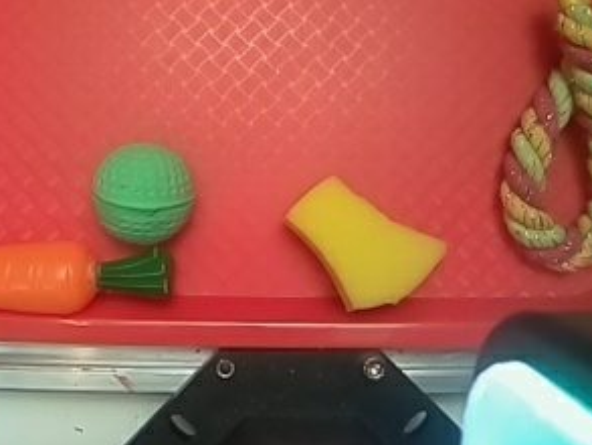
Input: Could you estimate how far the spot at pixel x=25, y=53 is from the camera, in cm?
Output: About 27.9 cm.
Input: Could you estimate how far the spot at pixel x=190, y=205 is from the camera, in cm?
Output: About 26.7 cm.
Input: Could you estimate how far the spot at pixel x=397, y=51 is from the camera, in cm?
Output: About 29.7 cm.
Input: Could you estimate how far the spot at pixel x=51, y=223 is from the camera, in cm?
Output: About 28.2 cm.
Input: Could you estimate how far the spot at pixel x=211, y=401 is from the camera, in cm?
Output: About 27.4 cm.
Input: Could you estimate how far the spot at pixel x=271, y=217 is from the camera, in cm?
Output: About 29.3 cm.
